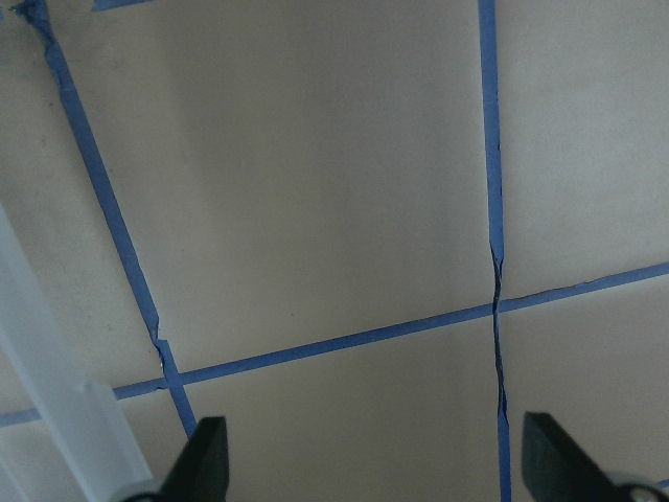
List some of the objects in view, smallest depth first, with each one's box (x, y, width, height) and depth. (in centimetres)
- blue tape: [479, 0, 32, 502]; 28.8 cm
- blue tape: [14, 0, 183, 436]; 31.2 cm
- blue tape: [0, 379, 167, 49]; 34.2 cm
- blue tape: [181, 304, 310, 81]; 35.0 cm
- blue tape: [500, 263, 169, 49]; 36.3 cm

